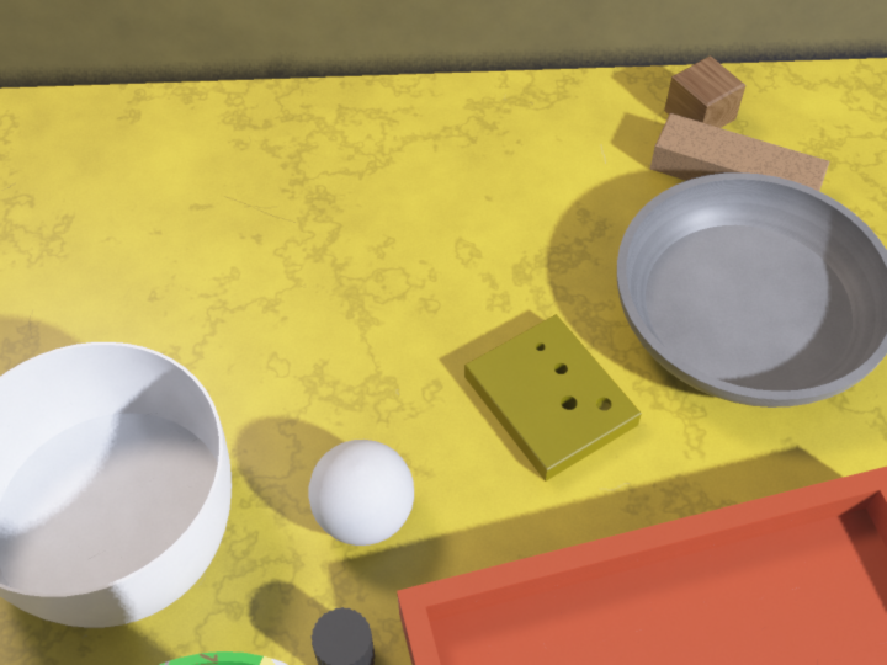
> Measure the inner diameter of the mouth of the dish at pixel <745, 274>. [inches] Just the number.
4.7
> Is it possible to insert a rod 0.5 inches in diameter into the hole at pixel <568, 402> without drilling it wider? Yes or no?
no
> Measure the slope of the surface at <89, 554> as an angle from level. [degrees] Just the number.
0
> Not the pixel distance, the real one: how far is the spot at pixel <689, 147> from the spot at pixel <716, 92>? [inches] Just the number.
1.4
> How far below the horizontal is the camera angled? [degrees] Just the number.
56
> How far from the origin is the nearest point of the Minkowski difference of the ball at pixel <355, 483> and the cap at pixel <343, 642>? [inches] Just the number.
1.1
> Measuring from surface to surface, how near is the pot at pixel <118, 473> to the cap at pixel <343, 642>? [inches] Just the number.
2.1
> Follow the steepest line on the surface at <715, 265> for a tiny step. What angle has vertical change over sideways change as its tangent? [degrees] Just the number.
0
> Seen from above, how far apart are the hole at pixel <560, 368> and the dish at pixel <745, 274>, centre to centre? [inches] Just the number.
3.9
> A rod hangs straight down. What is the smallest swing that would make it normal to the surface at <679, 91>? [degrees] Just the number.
89
